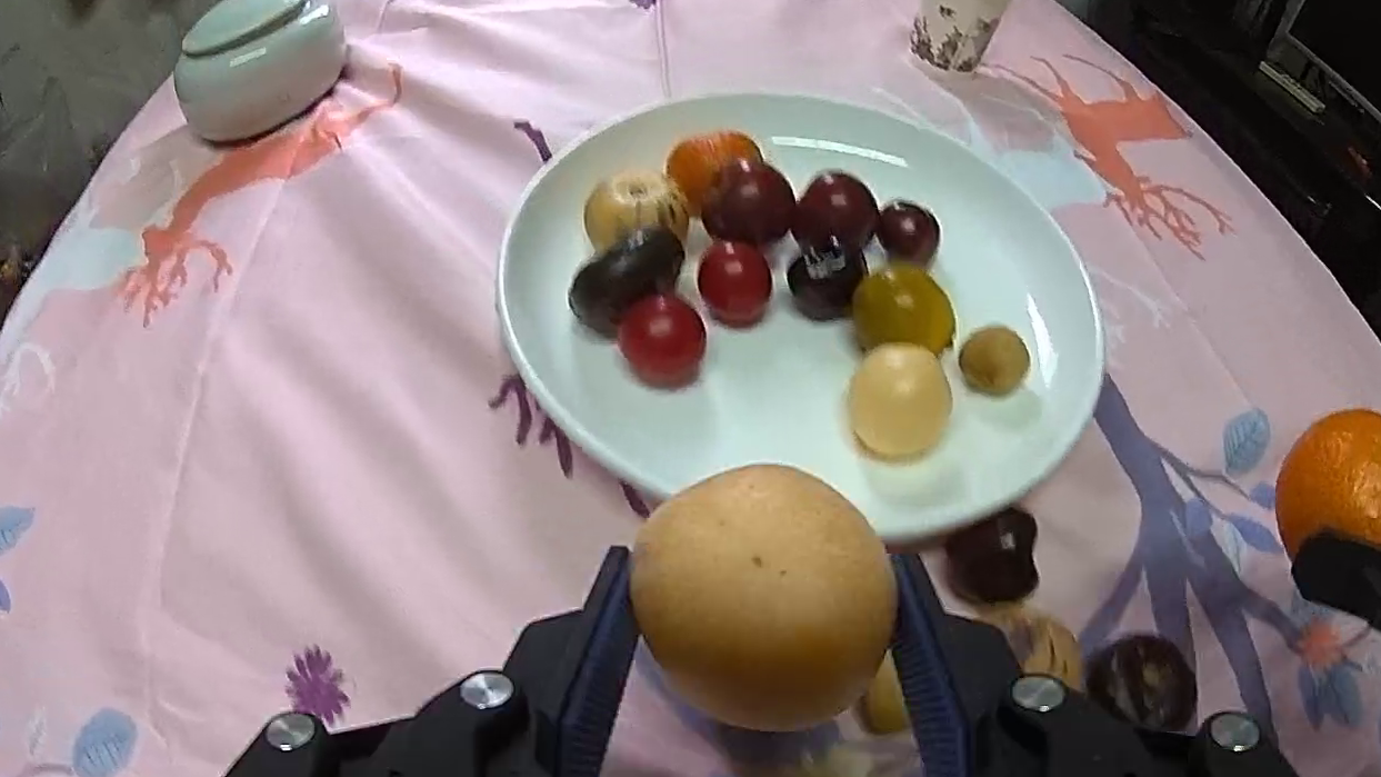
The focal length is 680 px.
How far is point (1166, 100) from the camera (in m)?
0.47
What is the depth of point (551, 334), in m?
0.25
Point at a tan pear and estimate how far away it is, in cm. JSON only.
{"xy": [763, 597], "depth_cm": 9.6}
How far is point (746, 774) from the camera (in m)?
0.18
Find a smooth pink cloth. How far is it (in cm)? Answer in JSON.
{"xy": [316, 406], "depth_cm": 24.0}
